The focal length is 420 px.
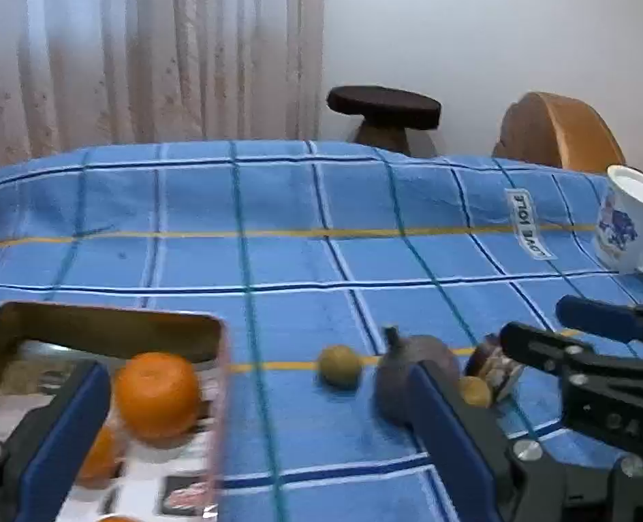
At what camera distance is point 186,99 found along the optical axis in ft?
4.52

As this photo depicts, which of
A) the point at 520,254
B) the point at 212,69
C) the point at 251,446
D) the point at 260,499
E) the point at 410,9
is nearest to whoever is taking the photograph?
the point at 260,499

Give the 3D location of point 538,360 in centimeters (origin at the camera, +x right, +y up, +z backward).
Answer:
(10.0, -4.4, -16.8)

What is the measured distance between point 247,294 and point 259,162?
153mm

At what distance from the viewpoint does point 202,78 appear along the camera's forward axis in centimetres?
143.5

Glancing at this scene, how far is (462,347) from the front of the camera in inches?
11.00

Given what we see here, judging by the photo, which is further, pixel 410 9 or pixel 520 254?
pixel 410 9

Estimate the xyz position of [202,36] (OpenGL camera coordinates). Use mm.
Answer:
(-421, 850, -1358)

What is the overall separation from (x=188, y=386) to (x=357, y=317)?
14.0 cm

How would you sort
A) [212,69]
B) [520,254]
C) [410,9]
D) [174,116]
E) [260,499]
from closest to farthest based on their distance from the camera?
1. [260,499]
2. [520,254]
3. [174,116]
4. [212,69]
5. [410,9]

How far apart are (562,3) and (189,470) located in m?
2.75

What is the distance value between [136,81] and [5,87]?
1.691 feet

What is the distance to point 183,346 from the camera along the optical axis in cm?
22.6

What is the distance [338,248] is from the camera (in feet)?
1.23

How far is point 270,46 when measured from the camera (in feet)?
6.12

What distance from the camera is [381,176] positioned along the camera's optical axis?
0.41 meters

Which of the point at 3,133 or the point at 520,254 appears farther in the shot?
the point at 3,133

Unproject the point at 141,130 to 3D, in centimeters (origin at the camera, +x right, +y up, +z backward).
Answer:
(-60.0, 44.8, -126.8)

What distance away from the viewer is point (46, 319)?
212mm

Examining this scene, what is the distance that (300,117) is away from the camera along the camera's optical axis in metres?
2.30

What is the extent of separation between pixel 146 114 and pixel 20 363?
4.106 feet

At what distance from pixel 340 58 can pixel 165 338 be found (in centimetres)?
251.8
